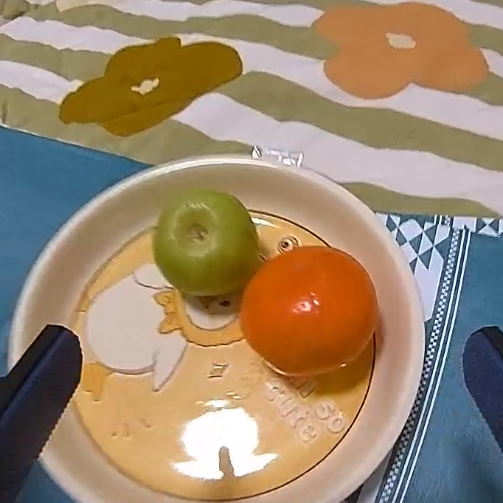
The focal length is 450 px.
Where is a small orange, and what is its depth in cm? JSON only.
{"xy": [307, 306], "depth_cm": 17.5}
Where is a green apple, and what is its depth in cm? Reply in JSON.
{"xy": [205, 236], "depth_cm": 20.6}
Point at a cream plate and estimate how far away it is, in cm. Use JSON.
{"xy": [181, 439], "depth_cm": 18.9}
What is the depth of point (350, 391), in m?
0.195
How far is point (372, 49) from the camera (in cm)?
66.7
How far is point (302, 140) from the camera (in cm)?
57.7
